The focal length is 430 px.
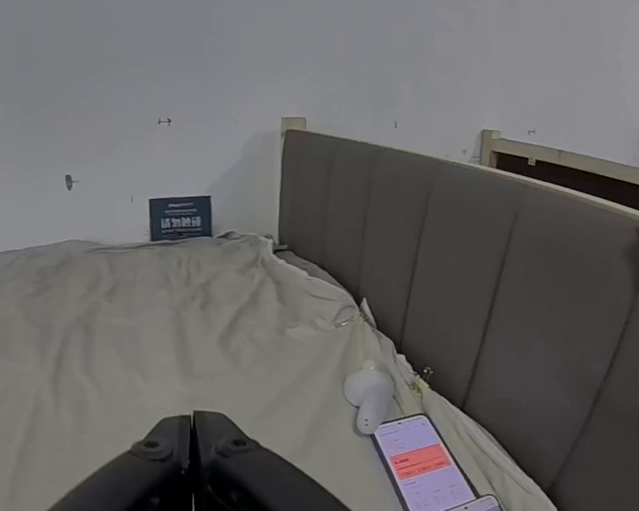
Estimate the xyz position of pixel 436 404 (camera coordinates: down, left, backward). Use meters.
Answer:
(0.184, -0.155, -0.528)

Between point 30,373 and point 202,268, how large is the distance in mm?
471

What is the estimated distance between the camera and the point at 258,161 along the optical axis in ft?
3.989

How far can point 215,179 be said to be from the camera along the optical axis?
1.179 m

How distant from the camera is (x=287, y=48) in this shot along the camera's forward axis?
1.144 m

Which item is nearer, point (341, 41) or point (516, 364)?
point (516, 364)

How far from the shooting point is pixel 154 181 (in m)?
1.107

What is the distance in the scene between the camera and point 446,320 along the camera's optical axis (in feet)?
1.828

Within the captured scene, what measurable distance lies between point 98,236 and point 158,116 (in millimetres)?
374

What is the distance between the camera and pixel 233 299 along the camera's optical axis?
0.788m

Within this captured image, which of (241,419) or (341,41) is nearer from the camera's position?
(241,419)

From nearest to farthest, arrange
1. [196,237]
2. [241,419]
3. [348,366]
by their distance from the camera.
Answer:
[241,419] < [348,366] < [196,237]

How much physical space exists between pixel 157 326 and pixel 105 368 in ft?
0.451

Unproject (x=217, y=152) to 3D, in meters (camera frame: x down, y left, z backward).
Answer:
(-0.286, 0.277, -1.158)

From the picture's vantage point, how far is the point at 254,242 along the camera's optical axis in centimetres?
109.9

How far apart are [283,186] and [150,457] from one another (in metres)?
1.080

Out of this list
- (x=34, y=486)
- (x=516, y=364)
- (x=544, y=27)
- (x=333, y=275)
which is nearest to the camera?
(x=34, y=486)

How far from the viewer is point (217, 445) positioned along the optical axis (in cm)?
8.6

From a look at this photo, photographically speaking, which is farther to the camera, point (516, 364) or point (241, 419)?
point (241, 419)

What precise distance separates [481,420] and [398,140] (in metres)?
1.066

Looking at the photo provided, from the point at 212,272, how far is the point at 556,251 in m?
0.689

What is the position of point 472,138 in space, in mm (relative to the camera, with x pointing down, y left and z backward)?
(-410, -580, -1530)

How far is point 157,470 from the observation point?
2.91 inches
